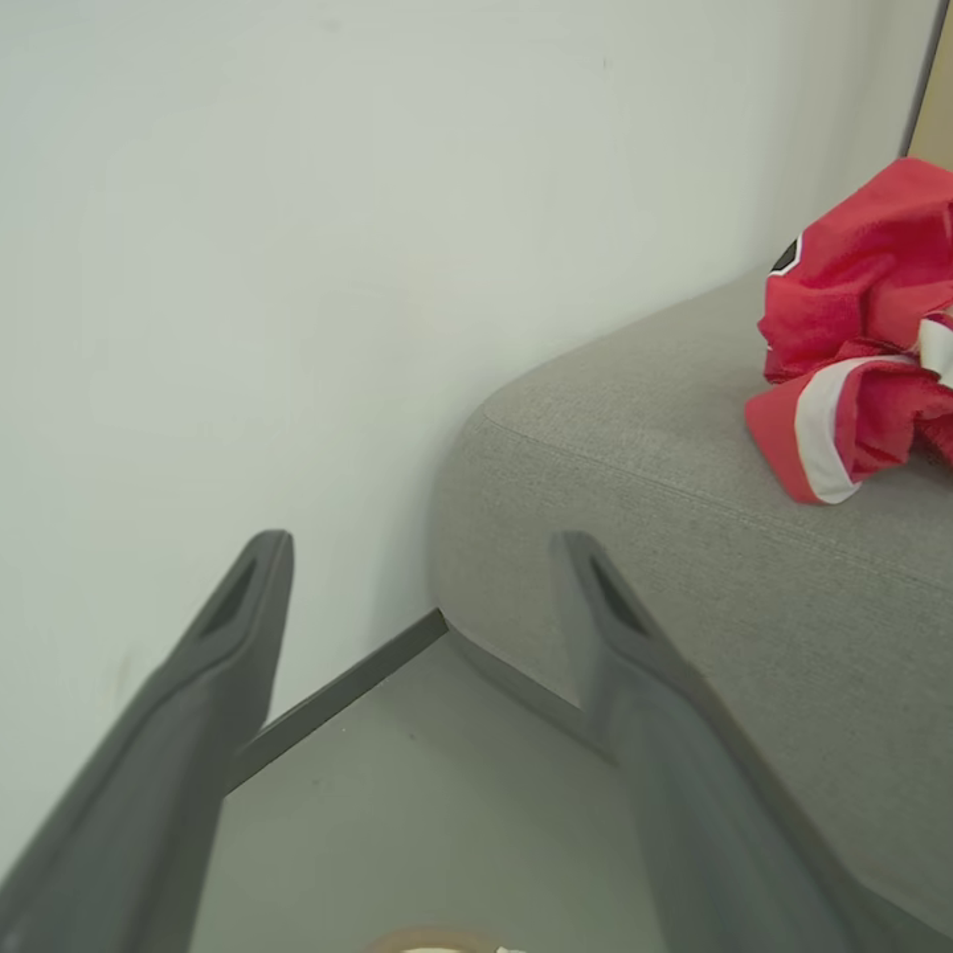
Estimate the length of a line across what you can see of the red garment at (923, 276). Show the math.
Real size ≈ 17.1 cm
Opposite edges: (917, 158), (933, 447)
Size in pixels = √((933 - 917)² + (447 - 158)²) = 289 px
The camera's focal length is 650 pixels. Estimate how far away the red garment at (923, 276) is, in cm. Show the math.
Depth = focal length × real size / size in pixels = 650 × 17.1 / 289 = 38.5 cm
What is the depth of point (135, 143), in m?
0.358
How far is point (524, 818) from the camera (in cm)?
58.5
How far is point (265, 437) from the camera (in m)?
0.495
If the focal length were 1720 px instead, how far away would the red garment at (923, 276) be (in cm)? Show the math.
Depth = focal length × real size / size in pixels = 1720 × 17.1 / 289 = 101.8 cm
